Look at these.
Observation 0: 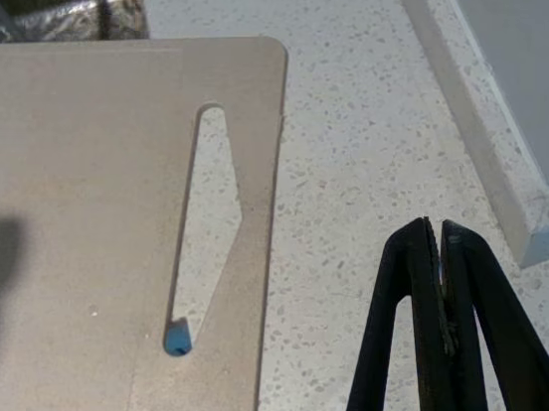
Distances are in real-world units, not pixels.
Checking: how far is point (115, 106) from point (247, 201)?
approximately 10.2 centimeters
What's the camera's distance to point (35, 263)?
approximately 33.9 centimeters
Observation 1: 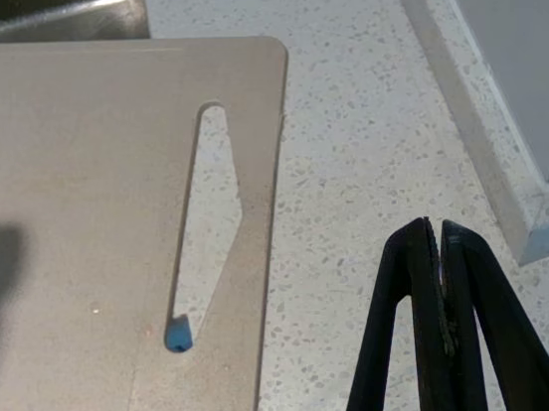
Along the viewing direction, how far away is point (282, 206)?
approximately 35.5 centimeters
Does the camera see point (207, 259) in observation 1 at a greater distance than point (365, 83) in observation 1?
no
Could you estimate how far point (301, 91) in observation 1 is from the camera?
approximately 40.0 centimeters
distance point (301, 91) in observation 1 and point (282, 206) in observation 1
approximately 8.4 centimeters
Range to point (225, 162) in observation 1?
approximately 36.8 centimeters
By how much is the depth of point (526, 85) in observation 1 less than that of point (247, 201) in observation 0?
6.5 centimeters
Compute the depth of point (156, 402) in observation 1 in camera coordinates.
approximately 28.7 centimeters
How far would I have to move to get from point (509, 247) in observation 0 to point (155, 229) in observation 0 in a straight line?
approximately 18.2 centimeters
